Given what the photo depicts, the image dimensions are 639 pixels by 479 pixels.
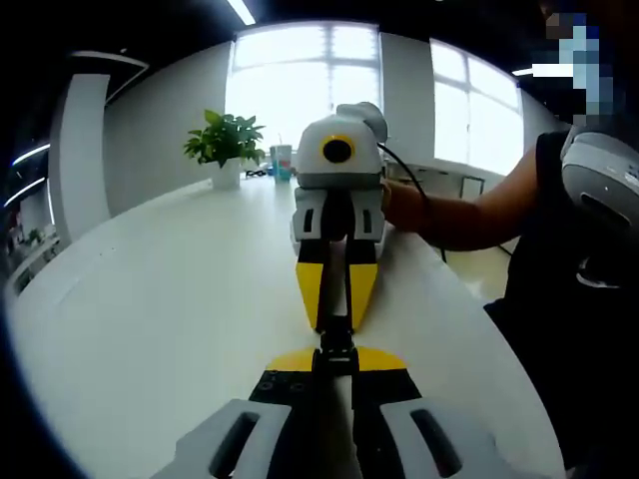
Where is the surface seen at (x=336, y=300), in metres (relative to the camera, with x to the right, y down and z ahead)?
(0.007, 0.042, 0.182)

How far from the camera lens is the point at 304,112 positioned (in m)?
1.906

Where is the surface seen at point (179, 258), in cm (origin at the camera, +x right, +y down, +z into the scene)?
(-21.5, 0.9, 24.8)

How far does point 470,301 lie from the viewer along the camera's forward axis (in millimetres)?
169

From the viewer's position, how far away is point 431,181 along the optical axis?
2.182 meters

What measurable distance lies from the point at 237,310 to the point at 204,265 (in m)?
0.107

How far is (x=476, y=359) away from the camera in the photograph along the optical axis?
111 mm

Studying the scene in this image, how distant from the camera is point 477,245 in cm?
32.0

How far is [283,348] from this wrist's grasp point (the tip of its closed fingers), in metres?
0.035

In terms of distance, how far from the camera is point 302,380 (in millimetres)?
74

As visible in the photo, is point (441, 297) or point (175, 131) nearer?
point (441, 297)

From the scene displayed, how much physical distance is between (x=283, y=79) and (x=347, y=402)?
2604mm

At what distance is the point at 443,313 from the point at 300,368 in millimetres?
136

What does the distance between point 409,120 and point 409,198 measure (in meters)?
2.251

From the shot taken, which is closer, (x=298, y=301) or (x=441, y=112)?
(x=298, y=301)

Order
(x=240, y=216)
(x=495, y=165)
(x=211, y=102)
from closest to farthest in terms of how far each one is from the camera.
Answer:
1. (x=240, y=216)
2. (x=211, y=102)
3. (x=495, y=165)

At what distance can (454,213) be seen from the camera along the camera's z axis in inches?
11.72

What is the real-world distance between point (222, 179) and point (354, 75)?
6.682 feet

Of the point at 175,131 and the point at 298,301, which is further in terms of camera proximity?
the point at 175,131

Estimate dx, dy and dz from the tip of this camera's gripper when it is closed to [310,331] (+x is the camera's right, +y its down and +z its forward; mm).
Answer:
(-12, 9, 26)

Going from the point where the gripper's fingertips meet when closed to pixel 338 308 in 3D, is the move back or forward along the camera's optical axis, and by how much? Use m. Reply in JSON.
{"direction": "forward", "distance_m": 0.048}

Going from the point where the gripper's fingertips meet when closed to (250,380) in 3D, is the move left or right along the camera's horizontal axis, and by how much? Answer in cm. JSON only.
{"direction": "left", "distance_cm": 4.7}

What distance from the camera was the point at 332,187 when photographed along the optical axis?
18.4 cm

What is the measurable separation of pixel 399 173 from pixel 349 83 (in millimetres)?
1170

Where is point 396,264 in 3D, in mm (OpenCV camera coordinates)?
(78, 15, 236)

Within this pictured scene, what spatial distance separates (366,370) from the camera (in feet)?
0.264

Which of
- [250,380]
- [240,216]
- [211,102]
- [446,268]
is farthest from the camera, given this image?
[211,102]
